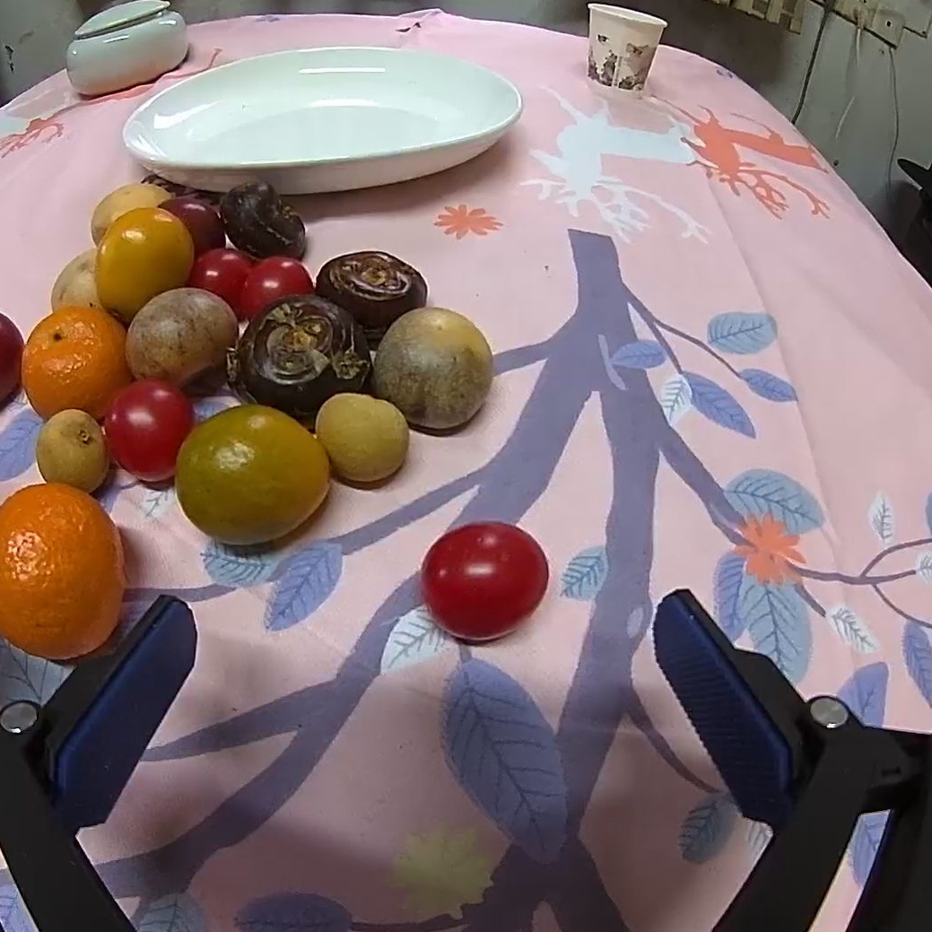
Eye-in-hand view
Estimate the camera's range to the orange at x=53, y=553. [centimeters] ~10.8 centimeters.
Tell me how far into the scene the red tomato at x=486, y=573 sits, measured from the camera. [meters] ~0.128 meters.
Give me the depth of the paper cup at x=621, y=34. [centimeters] ~35.9 centimeters.
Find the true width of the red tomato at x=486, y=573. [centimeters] ~3.1 centimeters.
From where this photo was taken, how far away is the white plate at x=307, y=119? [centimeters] ~33.1 centimeters.
